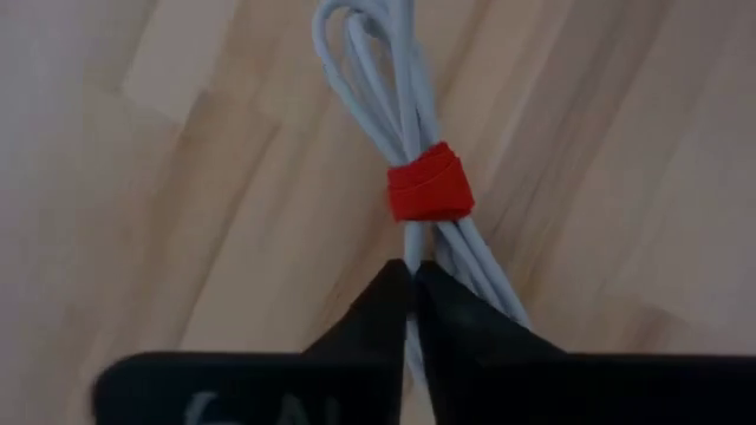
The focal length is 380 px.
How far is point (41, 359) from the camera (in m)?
0.114
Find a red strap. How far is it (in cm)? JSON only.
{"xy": [429, 187], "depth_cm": 9.5}
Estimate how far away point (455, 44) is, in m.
0.112
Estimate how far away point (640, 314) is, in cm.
11.5
